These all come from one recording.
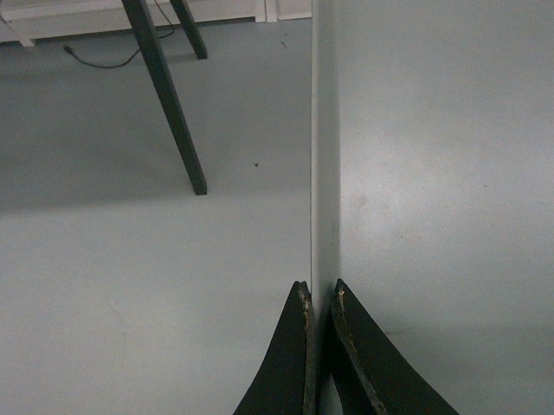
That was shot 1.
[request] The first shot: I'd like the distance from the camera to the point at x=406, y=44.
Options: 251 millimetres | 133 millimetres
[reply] 133 millimetres
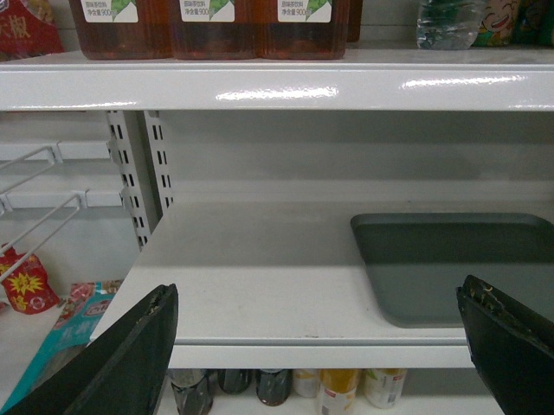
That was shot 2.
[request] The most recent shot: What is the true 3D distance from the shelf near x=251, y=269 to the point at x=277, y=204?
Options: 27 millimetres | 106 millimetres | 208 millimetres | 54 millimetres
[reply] 208 millimetres
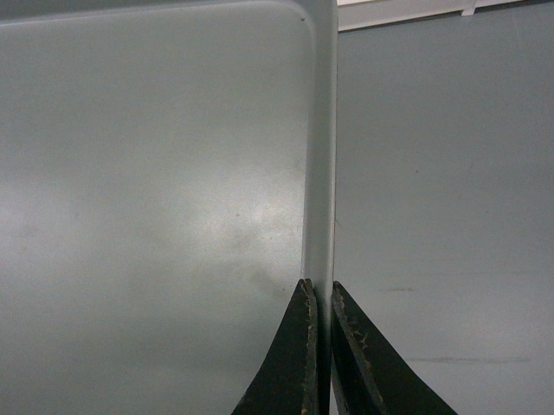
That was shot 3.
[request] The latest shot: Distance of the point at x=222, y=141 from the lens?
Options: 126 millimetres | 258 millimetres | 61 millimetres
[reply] 126 millimetres
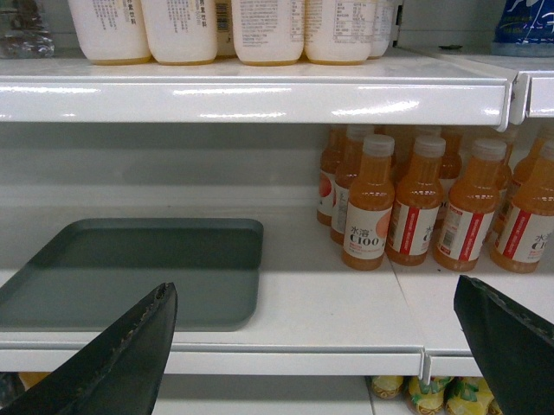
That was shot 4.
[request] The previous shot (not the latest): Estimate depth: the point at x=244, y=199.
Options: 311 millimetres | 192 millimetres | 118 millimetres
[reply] 118 millimetres
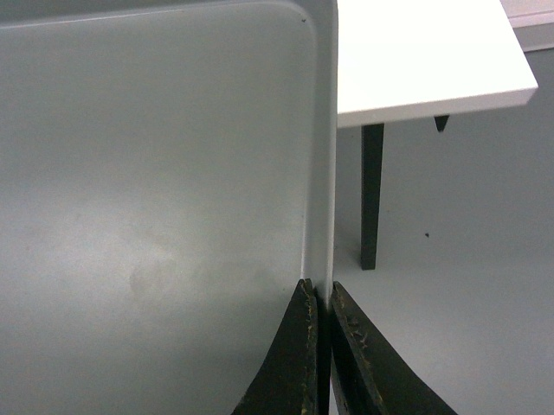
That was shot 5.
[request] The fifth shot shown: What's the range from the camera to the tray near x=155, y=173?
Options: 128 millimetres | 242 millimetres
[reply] 128 millimetres
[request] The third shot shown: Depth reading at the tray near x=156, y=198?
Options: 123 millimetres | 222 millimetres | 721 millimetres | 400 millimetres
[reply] 123 millimetres
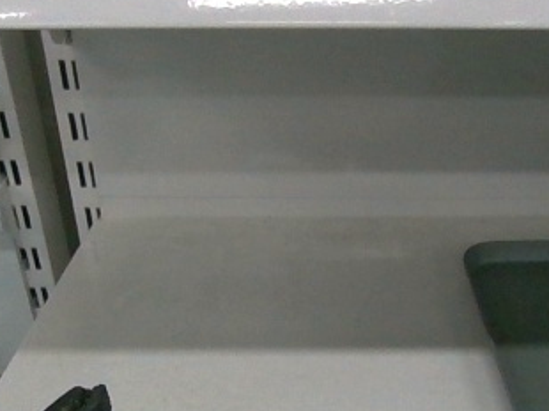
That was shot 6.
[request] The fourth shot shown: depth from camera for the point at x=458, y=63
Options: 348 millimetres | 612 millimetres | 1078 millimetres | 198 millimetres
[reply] 348 millimetres
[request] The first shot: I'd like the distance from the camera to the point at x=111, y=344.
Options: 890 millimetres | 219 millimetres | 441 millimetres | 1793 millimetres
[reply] 890 millimetres
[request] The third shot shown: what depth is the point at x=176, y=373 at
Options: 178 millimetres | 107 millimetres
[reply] 107 millimetres
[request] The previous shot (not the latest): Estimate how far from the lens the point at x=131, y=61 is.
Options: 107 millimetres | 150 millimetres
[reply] 150 millimetres
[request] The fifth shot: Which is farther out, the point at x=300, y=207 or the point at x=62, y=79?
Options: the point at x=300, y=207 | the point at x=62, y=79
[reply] the point at x=62, y=79
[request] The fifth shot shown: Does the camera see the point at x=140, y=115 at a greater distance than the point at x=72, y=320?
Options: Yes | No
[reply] Yes
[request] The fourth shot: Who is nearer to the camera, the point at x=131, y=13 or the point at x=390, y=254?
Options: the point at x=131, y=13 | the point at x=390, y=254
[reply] the point at x=131, y=13
